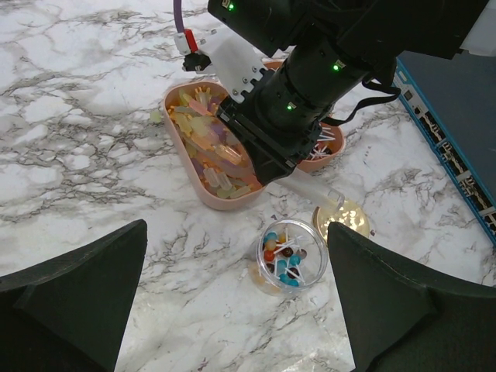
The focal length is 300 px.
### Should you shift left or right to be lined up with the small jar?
Right

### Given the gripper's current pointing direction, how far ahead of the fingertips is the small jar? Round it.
10 centimeters

